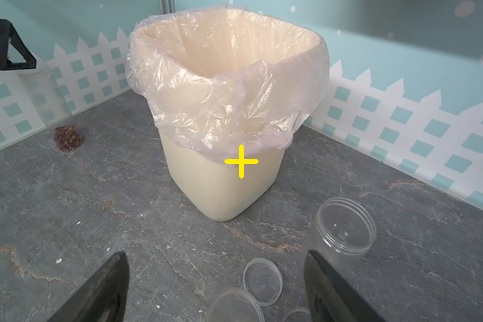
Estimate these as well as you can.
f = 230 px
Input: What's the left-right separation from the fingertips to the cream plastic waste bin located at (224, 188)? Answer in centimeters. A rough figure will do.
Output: The lateral offset of the cream plastic waste bin located at (224, 188) from the gripper fingertips is 1 centimetre right.
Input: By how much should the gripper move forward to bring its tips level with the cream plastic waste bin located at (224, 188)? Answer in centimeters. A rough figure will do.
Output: The gripper's remaining advance to be level with the cream plastic waste bin located at (224, 188) is 20 centimetres.
